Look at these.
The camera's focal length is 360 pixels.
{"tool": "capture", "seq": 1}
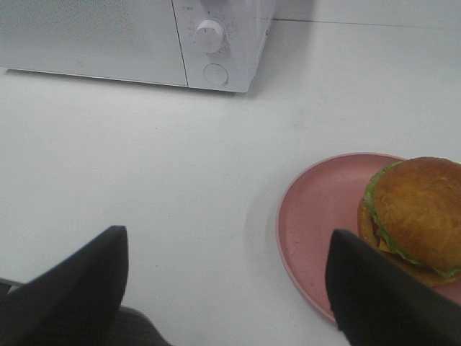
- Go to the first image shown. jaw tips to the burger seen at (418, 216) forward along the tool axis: 142 mm
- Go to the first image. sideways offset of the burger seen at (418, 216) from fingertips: right 148 mm
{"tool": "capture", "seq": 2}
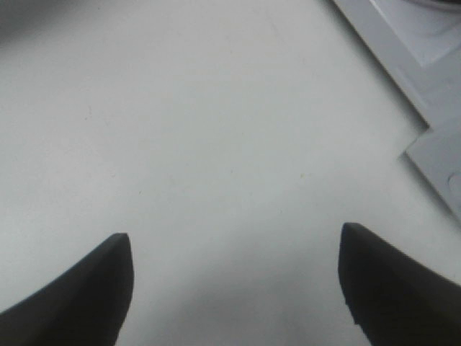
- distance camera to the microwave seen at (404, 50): 238 mm
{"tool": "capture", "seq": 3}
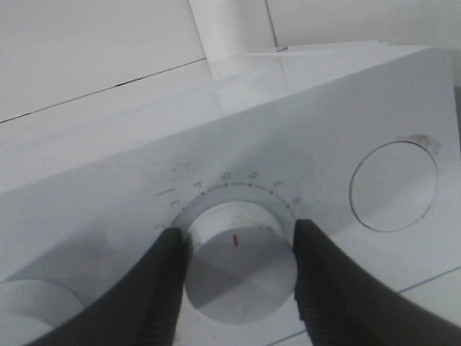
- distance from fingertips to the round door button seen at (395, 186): 66 mm
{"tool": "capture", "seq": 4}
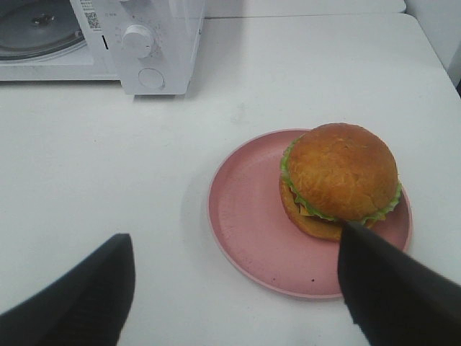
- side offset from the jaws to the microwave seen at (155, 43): left 89 mm
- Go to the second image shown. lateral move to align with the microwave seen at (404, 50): right 117 mm
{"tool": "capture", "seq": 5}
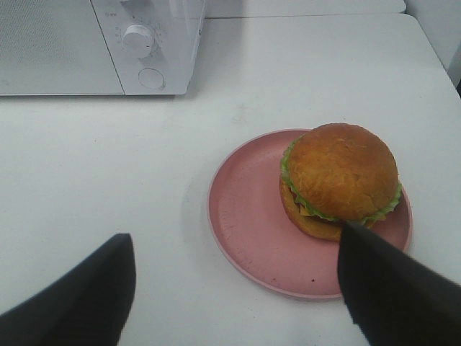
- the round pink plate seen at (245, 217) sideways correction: right 22 mm
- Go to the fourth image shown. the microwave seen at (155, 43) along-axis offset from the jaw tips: 389 mm
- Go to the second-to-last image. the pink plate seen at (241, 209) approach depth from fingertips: 266 mm
